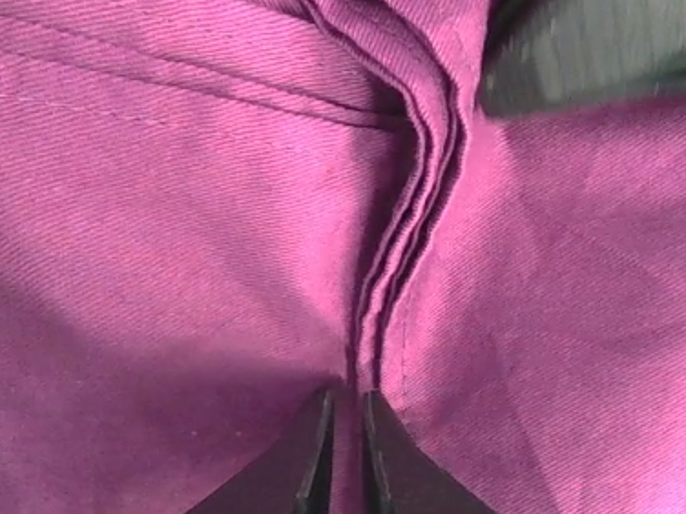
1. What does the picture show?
A close-up of pink cloth with a raised, folded edge running down the middle, dark gripper tips at the bottom and a dark grey-green object at the top right.
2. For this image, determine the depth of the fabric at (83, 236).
I'd say 111 millimetres.
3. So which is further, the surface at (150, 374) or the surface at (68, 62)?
the surface at (150, 374)
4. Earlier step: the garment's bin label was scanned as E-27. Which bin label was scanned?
E-27
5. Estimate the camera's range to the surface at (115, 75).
Around 108 millimetres.
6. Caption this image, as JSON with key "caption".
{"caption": "Close-up of pink twill fabric with a raised fold and stitched seams"}
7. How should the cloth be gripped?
Pinch the raised fold gently.
